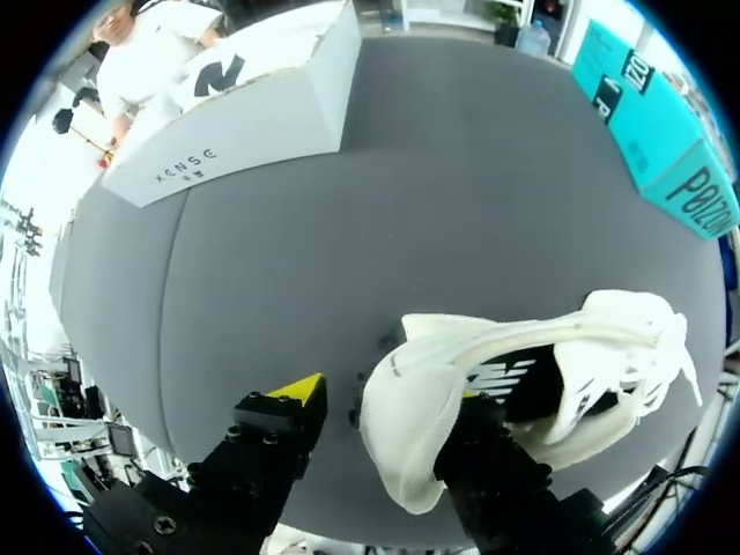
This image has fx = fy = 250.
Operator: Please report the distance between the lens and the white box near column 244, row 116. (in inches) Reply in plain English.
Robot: Estimated at 6 inches.
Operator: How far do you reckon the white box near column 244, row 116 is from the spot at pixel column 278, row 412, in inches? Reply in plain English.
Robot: Roughly 8 inches in a straight line.
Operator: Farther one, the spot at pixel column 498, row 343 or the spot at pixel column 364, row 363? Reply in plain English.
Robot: I think the spot at pixel column 364, row 363.
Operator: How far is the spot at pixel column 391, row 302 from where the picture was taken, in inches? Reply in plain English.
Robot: Depth: 7 inches.
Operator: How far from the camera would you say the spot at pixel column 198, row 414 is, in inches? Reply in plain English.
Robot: Its depth is about 7 inches.
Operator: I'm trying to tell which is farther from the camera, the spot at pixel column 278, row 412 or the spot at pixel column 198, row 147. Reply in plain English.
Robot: The spot at pixel column 198, row 147 is farther.
